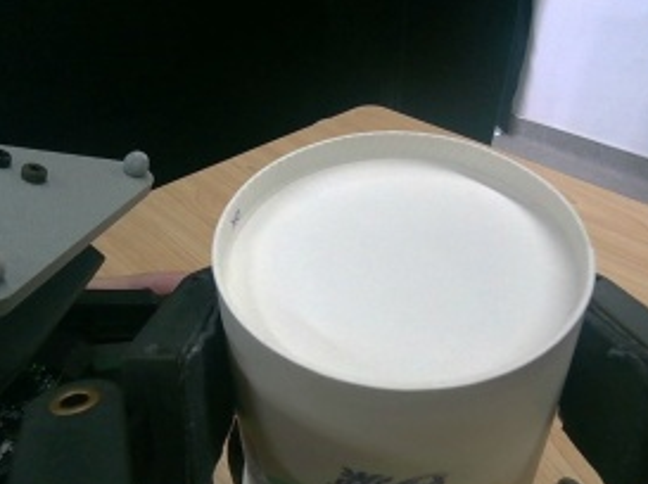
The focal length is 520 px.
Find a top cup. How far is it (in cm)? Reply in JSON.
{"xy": [402, 328], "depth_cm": 7.0}
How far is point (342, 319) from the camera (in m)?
0.071
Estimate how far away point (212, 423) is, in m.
0.075
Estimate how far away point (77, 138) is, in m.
1.076
